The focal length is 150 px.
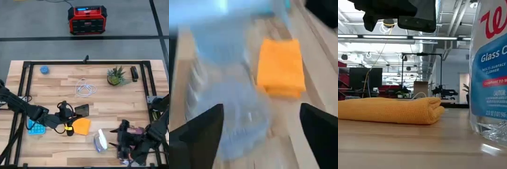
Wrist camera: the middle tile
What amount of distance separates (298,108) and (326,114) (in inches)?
9.23

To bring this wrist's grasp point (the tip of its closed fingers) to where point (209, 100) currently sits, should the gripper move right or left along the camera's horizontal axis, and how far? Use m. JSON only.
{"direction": "left", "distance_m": 0.097}

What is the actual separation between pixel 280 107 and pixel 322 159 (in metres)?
0.232

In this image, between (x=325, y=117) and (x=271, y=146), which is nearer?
(x=325, y=117)

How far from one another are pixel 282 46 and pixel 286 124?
19.1 cm

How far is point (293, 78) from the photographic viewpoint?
32.5 centimetres

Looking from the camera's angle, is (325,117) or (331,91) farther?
(331,91)

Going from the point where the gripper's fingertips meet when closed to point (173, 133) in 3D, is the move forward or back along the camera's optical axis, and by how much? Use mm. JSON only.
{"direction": "back", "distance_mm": 47}

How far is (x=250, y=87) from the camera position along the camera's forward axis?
0.330 m

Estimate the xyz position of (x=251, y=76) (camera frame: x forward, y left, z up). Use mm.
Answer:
(351, 4, 18)

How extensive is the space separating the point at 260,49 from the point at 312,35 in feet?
0.555

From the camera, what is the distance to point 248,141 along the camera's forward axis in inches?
10.48

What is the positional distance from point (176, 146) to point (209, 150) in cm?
2.9

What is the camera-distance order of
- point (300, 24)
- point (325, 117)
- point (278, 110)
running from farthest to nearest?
point (300, 24)
point (278, 110)
point (325, 117)

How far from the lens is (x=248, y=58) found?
389mm

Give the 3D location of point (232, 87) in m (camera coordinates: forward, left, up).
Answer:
(0.329, 0.047, -0.007)

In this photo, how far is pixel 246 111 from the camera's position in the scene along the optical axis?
0.296 metres

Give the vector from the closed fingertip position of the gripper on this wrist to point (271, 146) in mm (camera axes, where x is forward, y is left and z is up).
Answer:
(155, -23, -89)

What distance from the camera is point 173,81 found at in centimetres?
34.2

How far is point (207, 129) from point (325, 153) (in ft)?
0.200

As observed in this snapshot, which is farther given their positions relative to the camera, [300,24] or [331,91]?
[300,24]

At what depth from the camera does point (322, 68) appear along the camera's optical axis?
0.379 m

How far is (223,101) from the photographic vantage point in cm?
30.7

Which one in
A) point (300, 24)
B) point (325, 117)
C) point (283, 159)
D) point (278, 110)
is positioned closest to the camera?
point (325, 117)

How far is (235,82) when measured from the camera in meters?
0.338

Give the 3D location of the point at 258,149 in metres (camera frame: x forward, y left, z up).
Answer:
(0.260, -0.008, -0.112)

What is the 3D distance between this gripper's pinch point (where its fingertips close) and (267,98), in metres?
0.213
